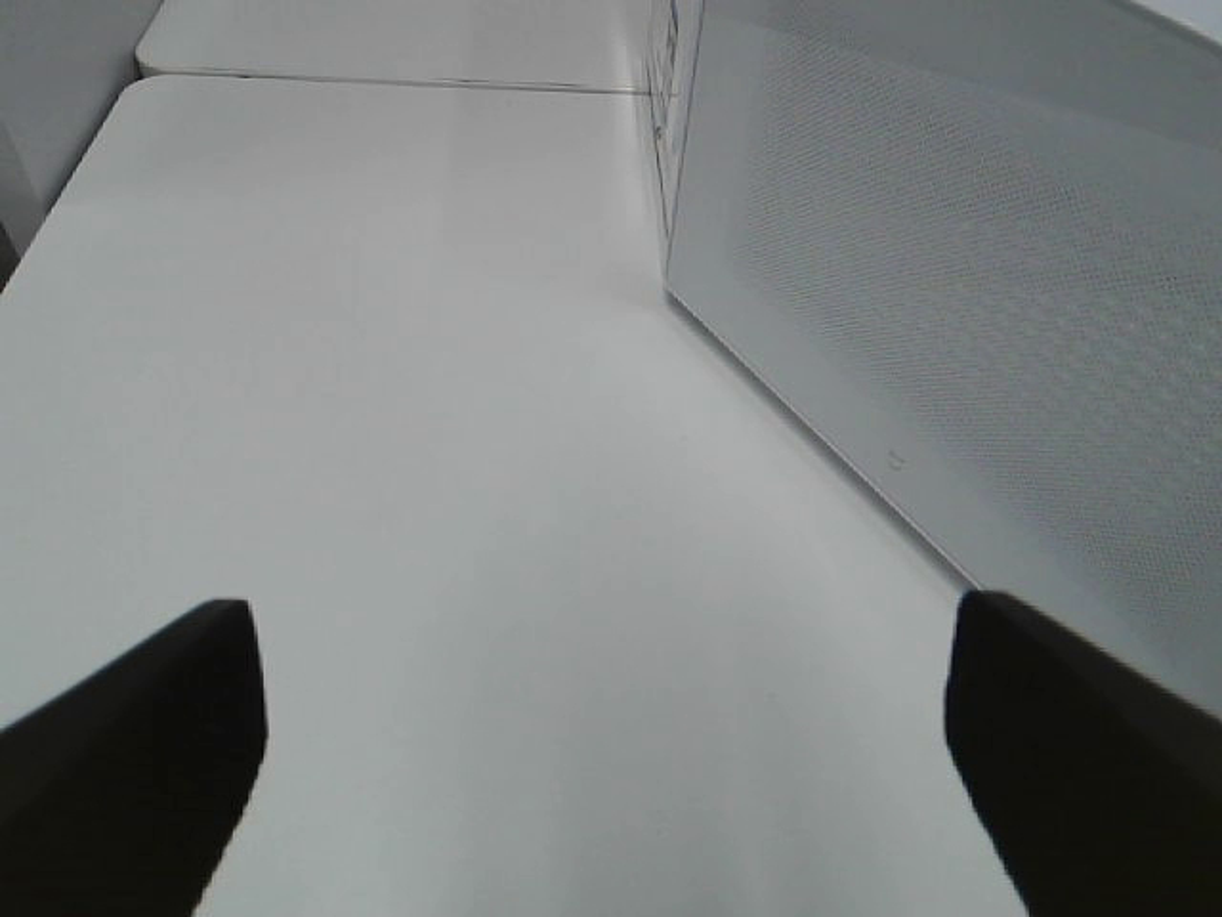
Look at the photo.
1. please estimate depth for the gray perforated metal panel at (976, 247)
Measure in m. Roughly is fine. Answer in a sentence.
It's roughly 0.35 meters from the lens.
